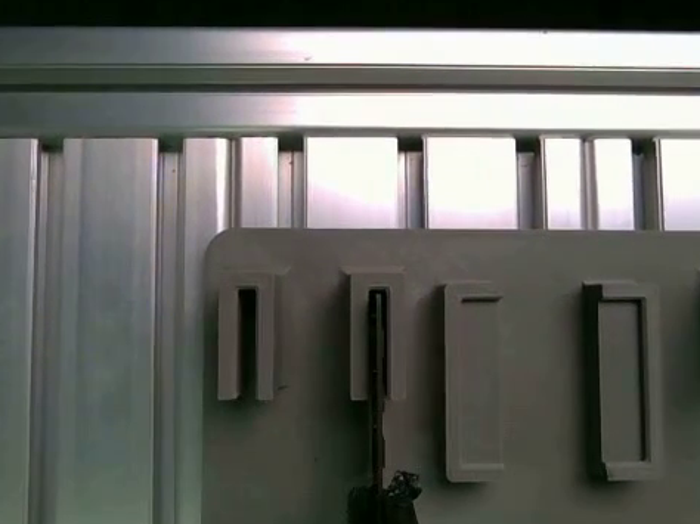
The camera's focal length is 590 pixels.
From where the picture was taken, point (610, 154) is about 7.8 inches away.
The depth of the slotted grey fixture block at (356, 341) is 6.9 inches.
Point (99, 371) is at a depth of 7.2 inches.
The z-distance from the camera to point (697, 263) is 7.5 inches.
As the crow flies, the slotted grey fixture block at (356, 341) to point (99, 371) is 3.2 inches.
In the real scene, point (697, 263) and point (185, 354) are separated by 6.6 inches, point to point.
